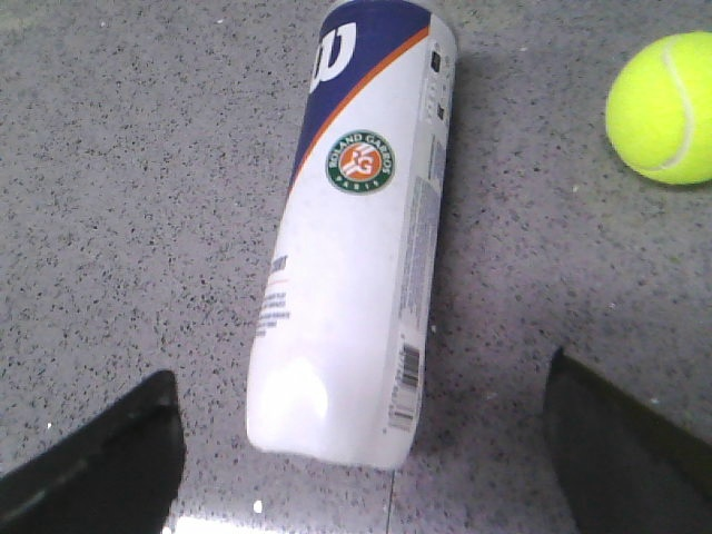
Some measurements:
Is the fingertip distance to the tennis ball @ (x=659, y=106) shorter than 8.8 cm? Nope.
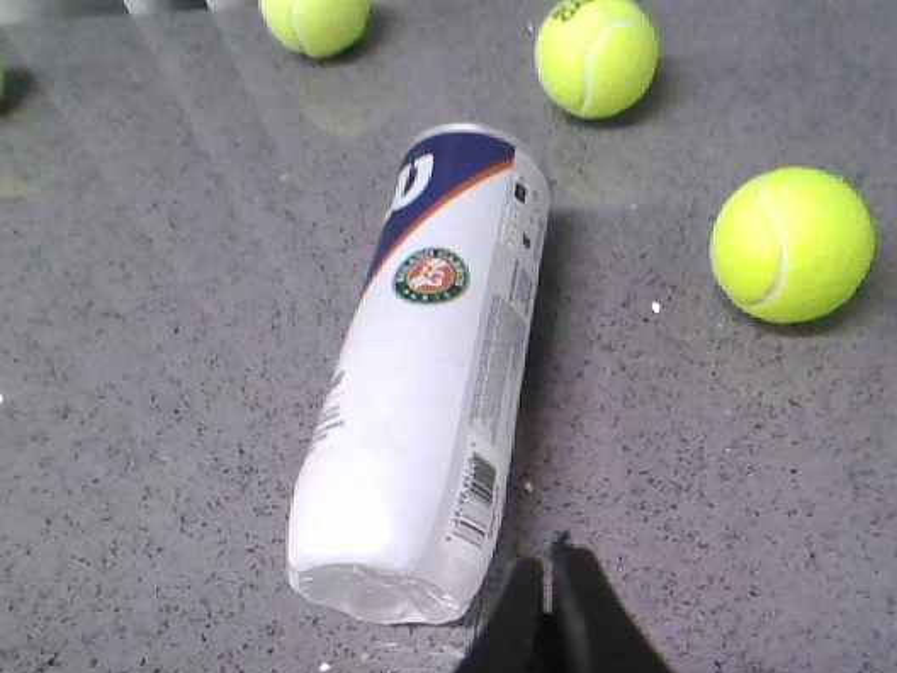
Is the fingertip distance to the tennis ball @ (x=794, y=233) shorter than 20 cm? Nope.
